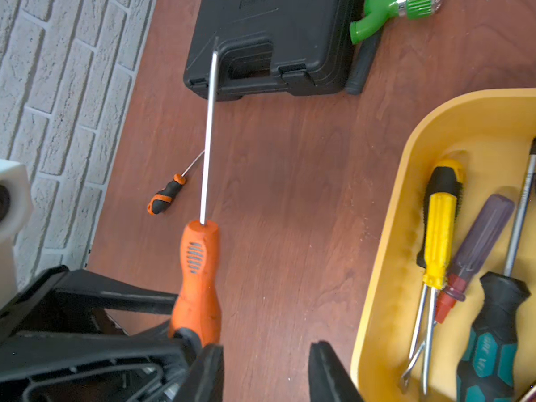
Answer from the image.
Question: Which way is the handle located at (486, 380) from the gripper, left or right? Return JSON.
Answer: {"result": "right"}

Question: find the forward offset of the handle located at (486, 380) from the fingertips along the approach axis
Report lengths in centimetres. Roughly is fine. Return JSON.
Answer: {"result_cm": 7}

